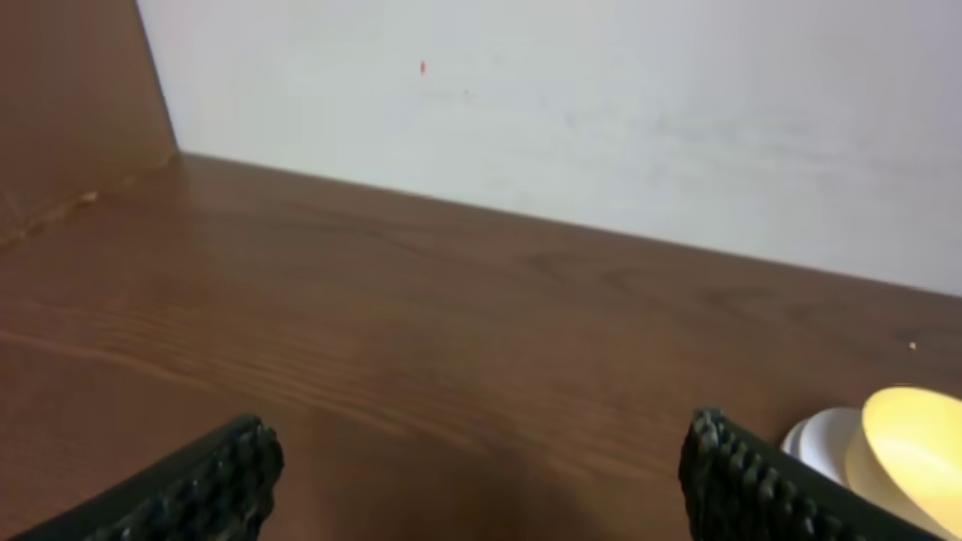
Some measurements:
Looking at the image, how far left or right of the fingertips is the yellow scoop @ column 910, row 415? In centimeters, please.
right by 28.9 cm
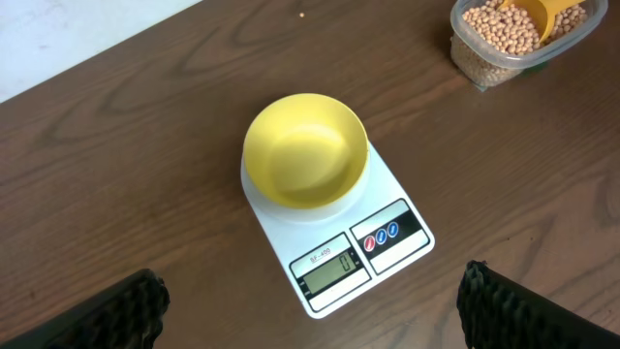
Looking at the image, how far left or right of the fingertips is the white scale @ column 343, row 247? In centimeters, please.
right by 3.2 cm
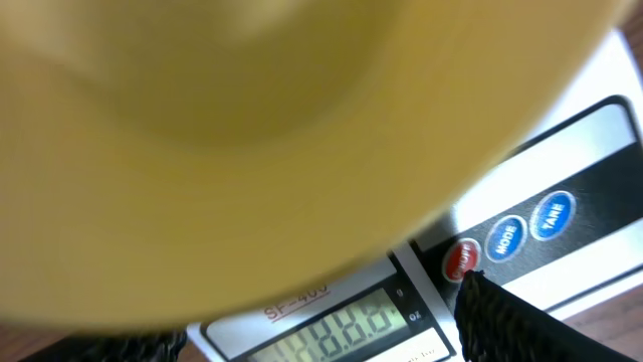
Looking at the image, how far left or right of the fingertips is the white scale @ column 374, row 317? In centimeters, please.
right by 1.7 cm
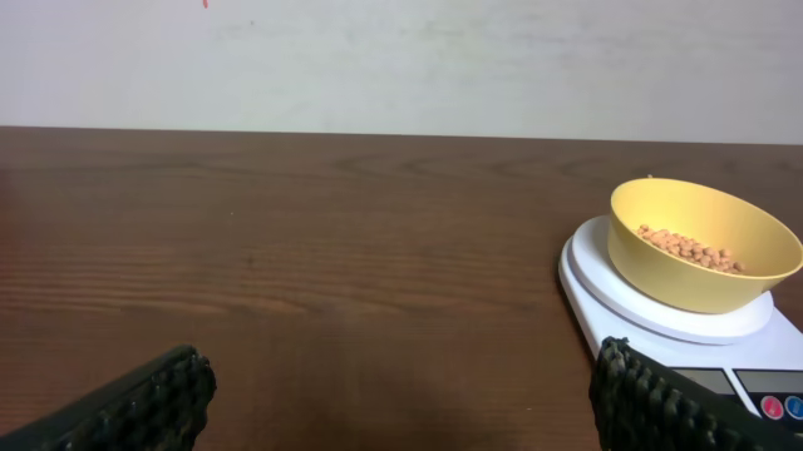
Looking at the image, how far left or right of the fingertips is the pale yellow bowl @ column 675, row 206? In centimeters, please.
right by 22.6 cm
